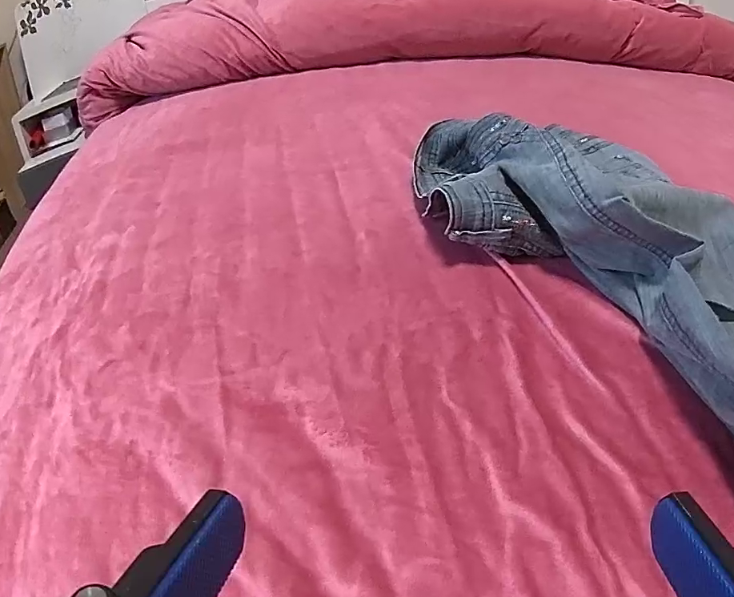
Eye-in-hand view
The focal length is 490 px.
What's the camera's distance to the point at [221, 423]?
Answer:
~28.8 cm
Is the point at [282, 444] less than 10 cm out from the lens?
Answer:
No
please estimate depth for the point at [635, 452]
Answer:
~24.1 cm
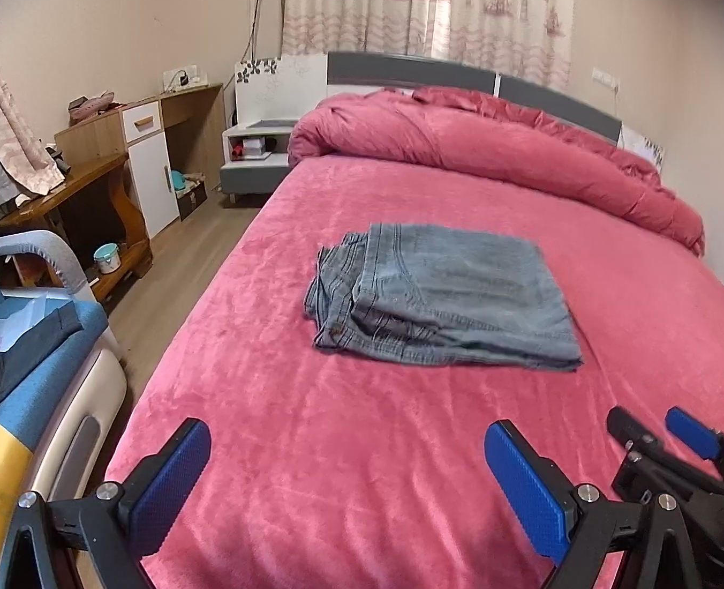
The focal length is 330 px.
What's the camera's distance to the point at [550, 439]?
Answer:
~28.8 cm
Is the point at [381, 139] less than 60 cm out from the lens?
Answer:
No
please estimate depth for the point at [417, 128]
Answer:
~88.3 cm
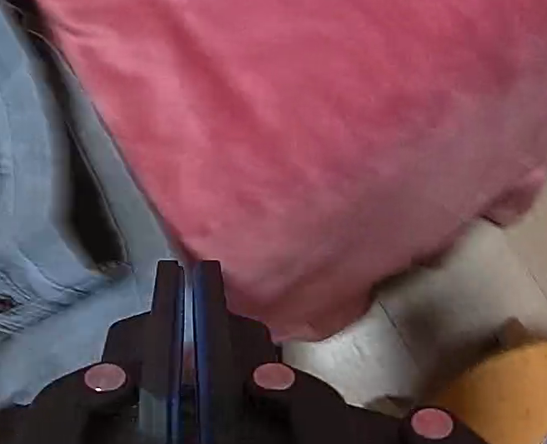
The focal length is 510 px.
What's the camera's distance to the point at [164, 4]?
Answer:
~15.9 cm
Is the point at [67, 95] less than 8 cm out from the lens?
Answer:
No
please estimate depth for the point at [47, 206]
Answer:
~14.6 cm
